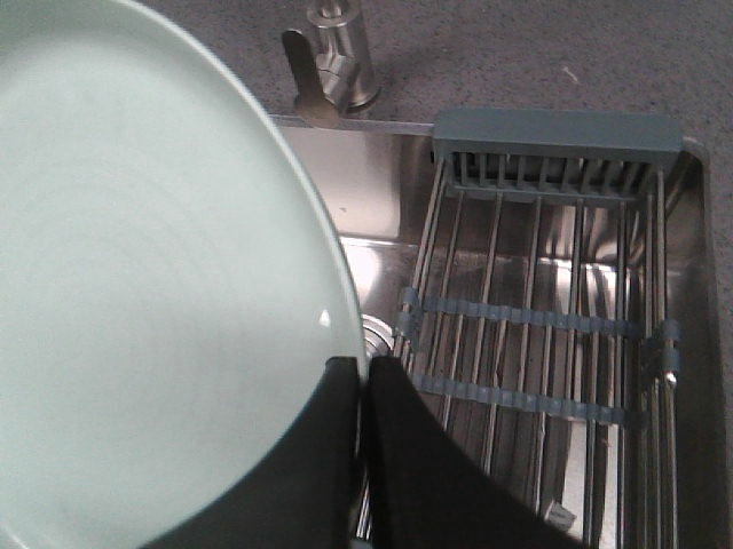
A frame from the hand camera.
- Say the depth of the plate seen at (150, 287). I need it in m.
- That's 0.168 m.
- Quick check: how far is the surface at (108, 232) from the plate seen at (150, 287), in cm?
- My estimate is 2.1 cm.
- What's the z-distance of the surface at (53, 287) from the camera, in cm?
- Depth: 18.2 cm.
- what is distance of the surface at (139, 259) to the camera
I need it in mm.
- Its depth is about 168 mm.
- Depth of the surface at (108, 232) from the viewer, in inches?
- About 6.7 in.
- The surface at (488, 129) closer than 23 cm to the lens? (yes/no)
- No.
